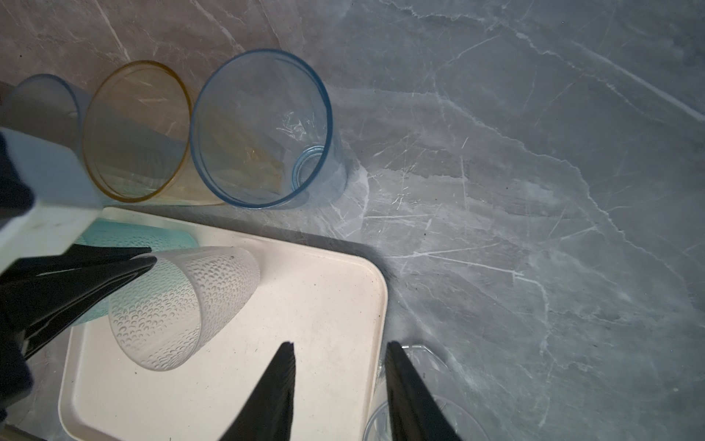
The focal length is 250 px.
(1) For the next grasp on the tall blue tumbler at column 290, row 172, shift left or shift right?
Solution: Left for the tall blue tumbler at column 290, row 172.
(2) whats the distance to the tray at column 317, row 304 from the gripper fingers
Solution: 17.6 cm from the fingertips.
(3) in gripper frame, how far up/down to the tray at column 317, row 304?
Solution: It's 11.2 cm down.
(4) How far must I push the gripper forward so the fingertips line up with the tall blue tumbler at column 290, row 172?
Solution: Looks like 21.0 cm.
